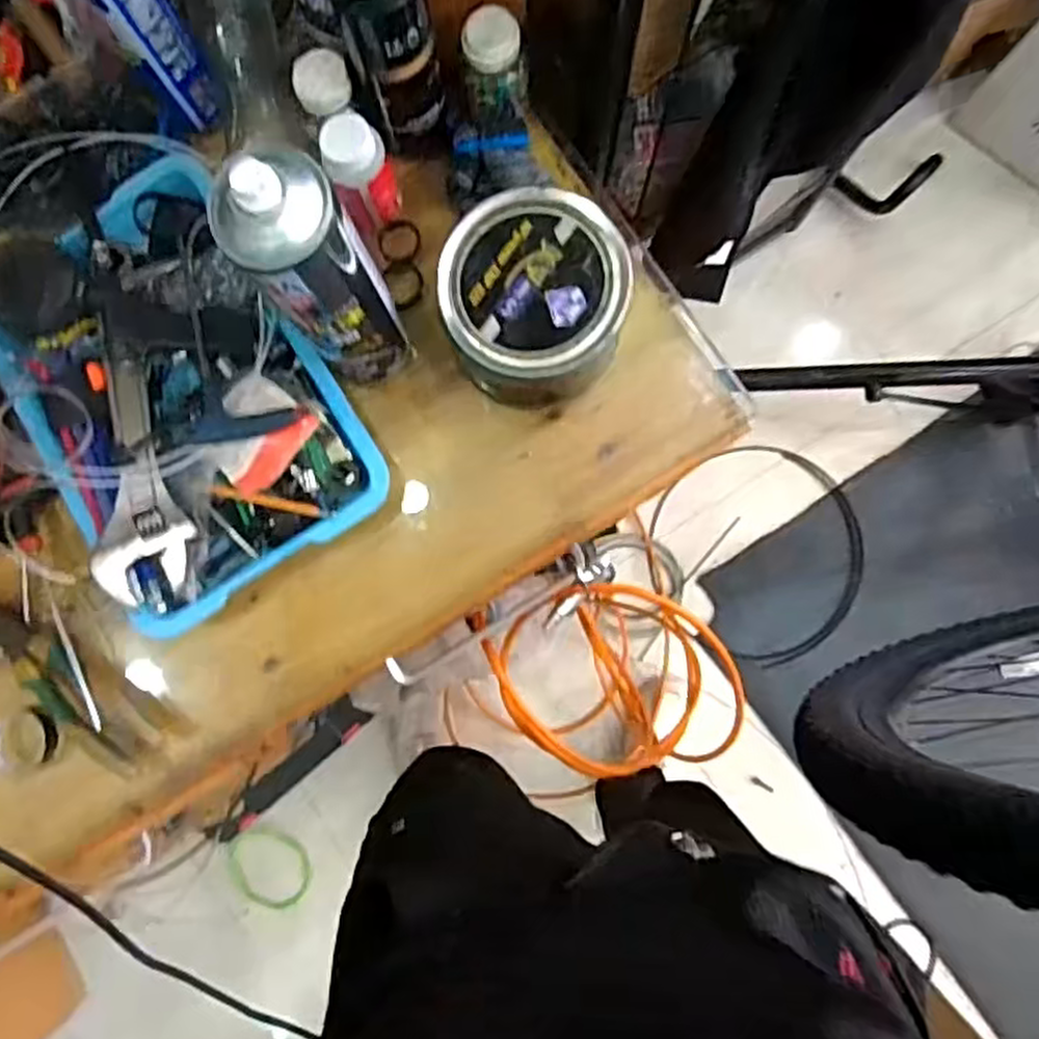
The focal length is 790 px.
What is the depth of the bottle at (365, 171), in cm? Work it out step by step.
Edge pixels: (333, 114), (390, 222)
Physical size parallel to the image plane ~ 9.0 cm
Size in the image = sqrt((390 - 333)**2 + (222 - 114)**2) = 122 px
Distance from the camera = focal length * physical size / size in the image = 790 * 9.0 / 122 = 58.3 cm
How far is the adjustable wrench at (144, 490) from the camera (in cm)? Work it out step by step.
Edge pixels: (138, 363), (116, 602)
Physical size parallel to the image plane ~ 17.8 cm
Size in the image = sqrt((138 - 116)**2 + (602 - 363)**2) = 240 px
Distance from the camera = focal length * physical size / size in the image = 790 * 17.8 / 240 = 58.6 cm
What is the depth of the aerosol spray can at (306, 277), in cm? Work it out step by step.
Edge pixels: (237, 150), (366, 380)
Physical size parallel to the image plane ~ 16.1 cm
Size in the image = sqrt((366 - 237)**2 + (380 - 150)**2) = 264 px
Distance from the camera = focal length * physical size / size in the image = 790 * 16.1 / 264 = 48.2 cm
